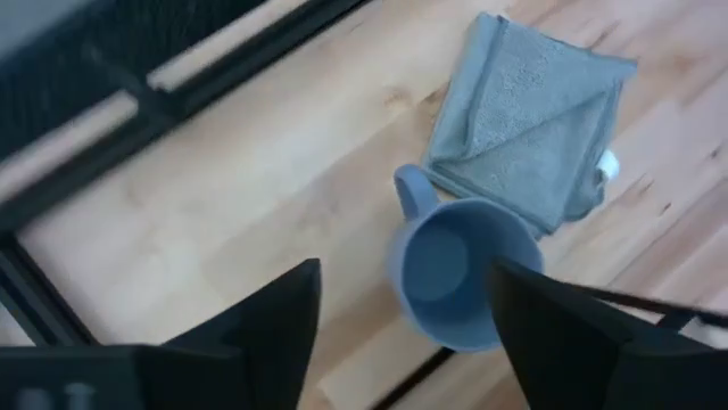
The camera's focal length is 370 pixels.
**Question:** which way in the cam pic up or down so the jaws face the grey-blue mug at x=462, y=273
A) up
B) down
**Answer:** B

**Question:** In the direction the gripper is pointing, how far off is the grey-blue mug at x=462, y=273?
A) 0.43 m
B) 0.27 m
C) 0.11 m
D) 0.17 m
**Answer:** D

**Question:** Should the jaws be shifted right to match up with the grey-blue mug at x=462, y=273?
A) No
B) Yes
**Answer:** B

